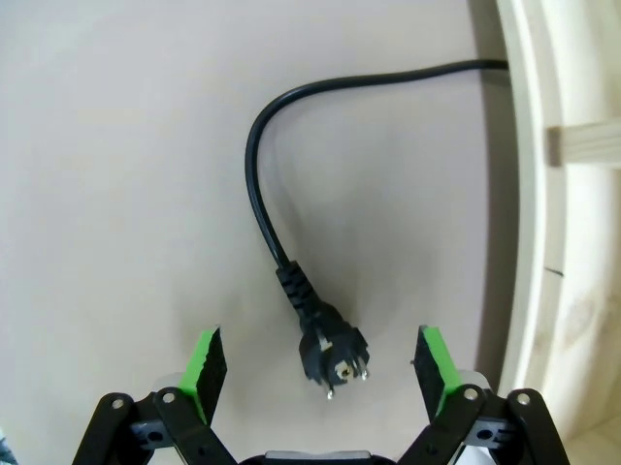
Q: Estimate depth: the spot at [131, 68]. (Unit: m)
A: It's about 0.173 m away.
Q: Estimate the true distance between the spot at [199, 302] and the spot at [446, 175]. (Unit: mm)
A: Roughly 164 mm.
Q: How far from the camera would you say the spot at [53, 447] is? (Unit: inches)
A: 7.9 in, roughly.
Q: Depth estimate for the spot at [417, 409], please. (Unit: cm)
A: The camera is 21.8 cm from the spot at [417, 409].
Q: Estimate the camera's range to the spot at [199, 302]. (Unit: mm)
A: Close to 195 mm.
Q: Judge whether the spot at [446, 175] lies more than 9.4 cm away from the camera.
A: yes
